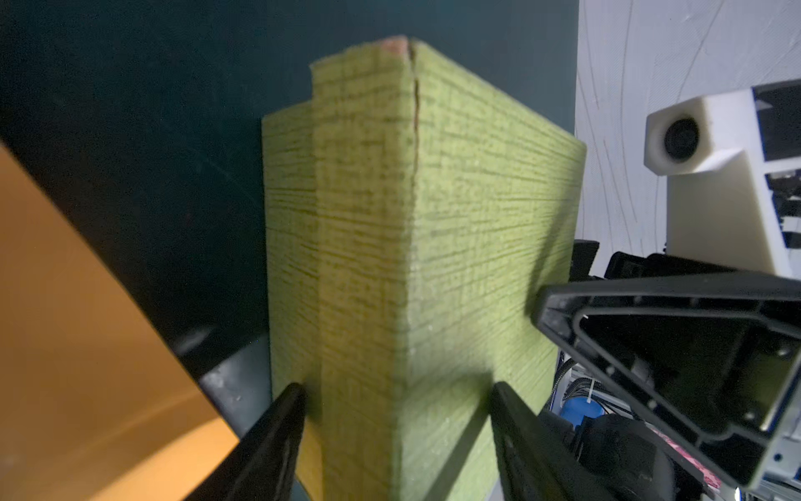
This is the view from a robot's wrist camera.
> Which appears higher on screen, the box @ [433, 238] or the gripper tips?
the box @ [433, 238]
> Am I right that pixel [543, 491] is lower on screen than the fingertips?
yes
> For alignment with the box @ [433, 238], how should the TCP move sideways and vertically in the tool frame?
8 millimeters right, 62 millimeters up
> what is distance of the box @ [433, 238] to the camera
about 57 millimeters
